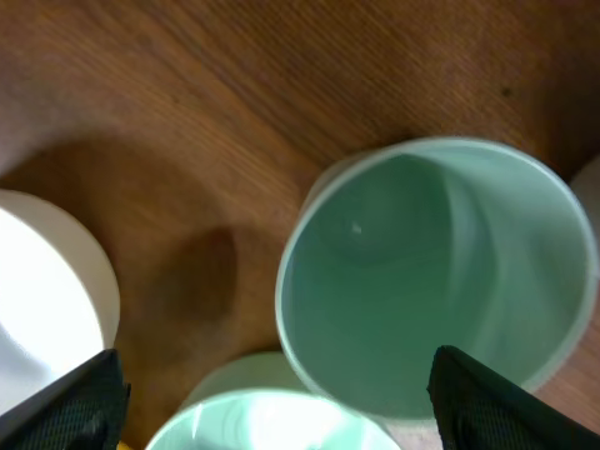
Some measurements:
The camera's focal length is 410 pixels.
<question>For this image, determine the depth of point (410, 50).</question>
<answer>16.6 cm</answer>
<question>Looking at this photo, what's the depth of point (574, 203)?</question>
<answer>9.3 cm</answer>
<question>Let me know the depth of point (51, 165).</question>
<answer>17.4 cm</answer>
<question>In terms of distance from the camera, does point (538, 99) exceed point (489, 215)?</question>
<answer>Yes</answer>
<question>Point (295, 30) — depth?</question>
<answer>16.3 cm</answer>
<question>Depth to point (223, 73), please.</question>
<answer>16.7 cm</answer>
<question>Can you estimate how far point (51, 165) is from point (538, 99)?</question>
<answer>21.0 cm</answer>
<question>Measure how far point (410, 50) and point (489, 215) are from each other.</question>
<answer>7.6 cm</answer>
